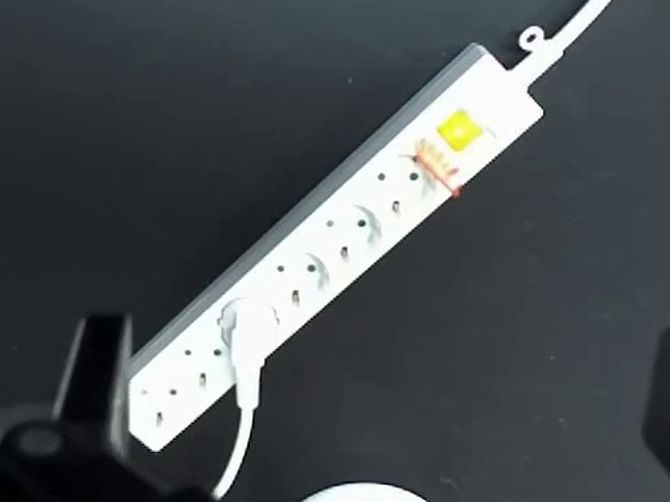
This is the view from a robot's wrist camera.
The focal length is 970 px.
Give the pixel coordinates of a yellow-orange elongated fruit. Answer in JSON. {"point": null}
Any idea how far the white plug @ (250, 340) is from pixel (469, 284), in cm? Answer in JSON. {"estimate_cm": 15.1}
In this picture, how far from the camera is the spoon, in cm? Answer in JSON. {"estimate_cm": null}
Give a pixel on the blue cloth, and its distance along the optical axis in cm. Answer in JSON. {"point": null, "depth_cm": null}
